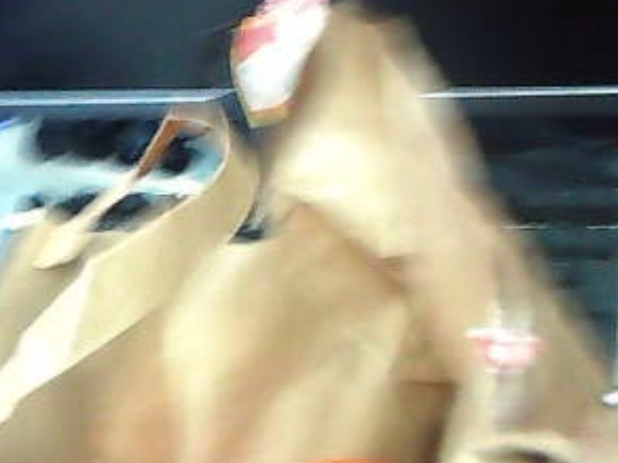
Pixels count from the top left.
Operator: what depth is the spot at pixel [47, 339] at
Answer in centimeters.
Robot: 34.5 centimeters.
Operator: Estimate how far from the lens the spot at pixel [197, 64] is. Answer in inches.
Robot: 21.4 inches.
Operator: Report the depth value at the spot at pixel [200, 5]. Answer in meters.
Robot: 0.511 meters.
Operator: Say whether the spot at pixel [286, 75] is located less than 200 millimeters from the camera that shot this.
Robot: No.
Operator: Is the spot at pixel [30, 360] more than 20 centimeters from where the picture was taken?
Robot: Yes.
